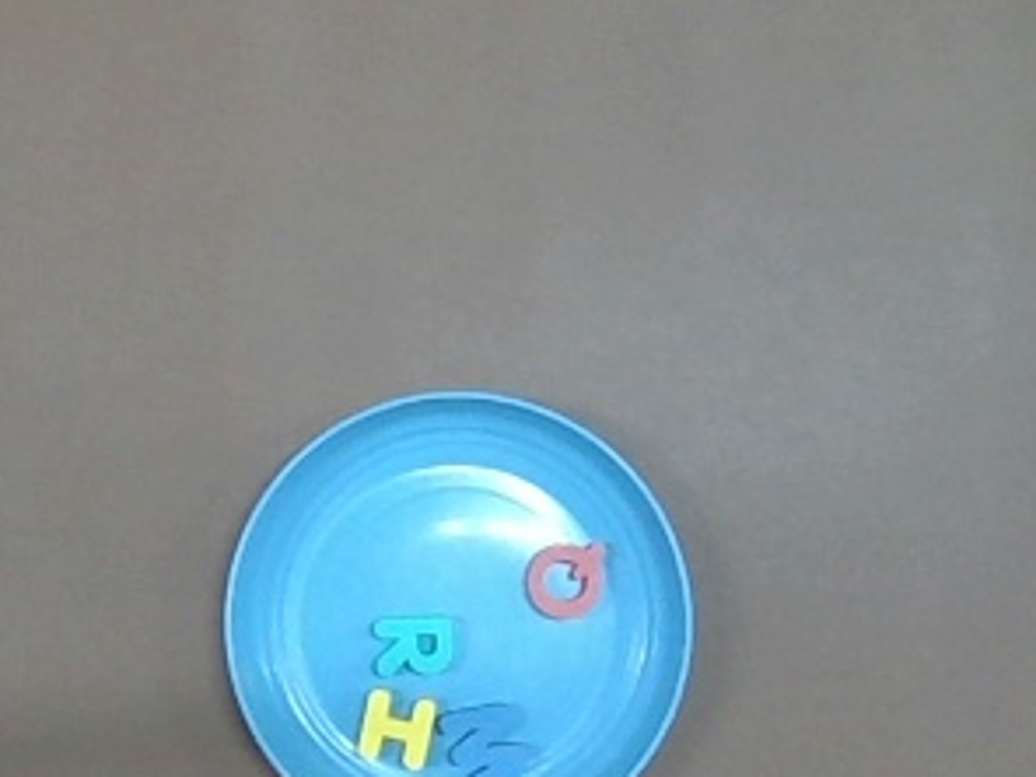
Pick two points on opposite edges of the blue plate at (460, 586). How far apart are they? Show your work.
Actual span ≈ 19.7 cm
Edge pixels: (225, 624), (691, 624)
Span in the image = 691 - 225 = 466 px
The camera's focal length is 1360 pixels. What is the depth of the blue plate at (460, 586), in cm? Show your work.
Distance = focal length · actual span / span in the image = 1360 · 19.7 / 466 = 57.5 cm
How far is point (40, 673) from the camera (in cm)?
60.8
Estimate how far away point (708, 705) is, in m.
0.591
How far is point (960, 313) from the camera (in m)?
0.581
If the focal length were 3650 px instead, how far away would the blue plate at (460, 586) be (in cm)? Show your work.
Distance = focal length · actual span / span in the image = 3650 · 19.7 / 466 = 154.3 cm
